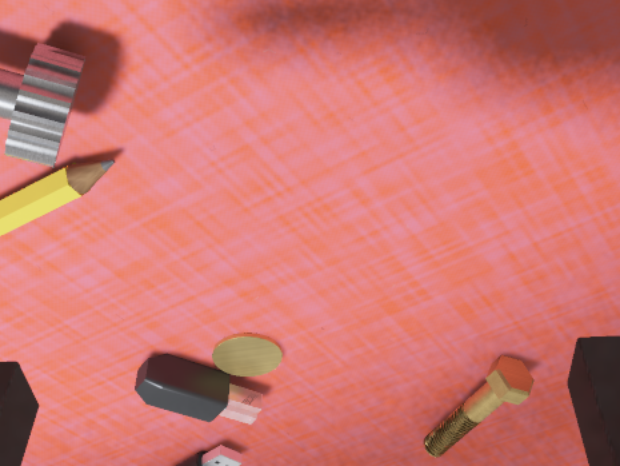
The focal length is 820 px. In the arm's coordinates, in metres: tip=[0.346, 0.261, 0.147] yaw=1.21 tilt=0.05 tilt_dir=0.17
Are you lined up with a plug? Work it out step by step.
Plug: pixel (195, 390)
Spot straight below the gripper: (298, 19)
Offset right in the image: about -0.049 m
Offset up in the image: about -0.146 m
Image right, in the arm's axes = (cos(yaw), sin(yaw)) = (cos(1.21), sin(1.21)) = (0.353, 0.936)
Image up, in the arm's axes = (-sin(yaw), cos(yaw)) = (-0.936, 0.353)
Move = offset right * image right + offset up * image up = -0.049 * (0.353, 0.936) + (-0.146) * (-0.936, 0.353) = (0.119, -0.097) m
Goal = tip + move = (0.346, 0.261) + (0.119, -0.097) = (0.465, 0.164) m
Distance to move = sqrt(0.119^2 + (-0.097)^2) = 0.154 m
Lined up (within 0.02 m)? 0.154 >= 0.02, so no
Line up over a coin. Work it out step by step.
Coin: pixel (247, 354)
Spot straight below the gripper: (298, 19)
Offset right in the image: about -0.029 m
Offset up in the image: about -0.141 m
Image right, in the arm's axes = (cos(yaw), sin(yaw)) = (cos(1.21), sin(1.21)) = (0.353, 0.936)
Image up, in the arm's axes = (-sin(yaw), cos(yaw)) = (-0.936, 0.353)
Move = offset right * image right + offset up * image up = -0.029 * (0.353, 0.936) + (-0.141) * (-0.936, 0.353) = (0.122, -0.077) m
Goal = tip + move = (0.346, 0.261) + (0.122, -0.077) = (0.468, 0.184) m
Distance to move = sqrt(0.122^2 + (-0.077)^2) = 0.144 m
Already lined up (within 0.02 m)? 0.144 >= 0.02, so no
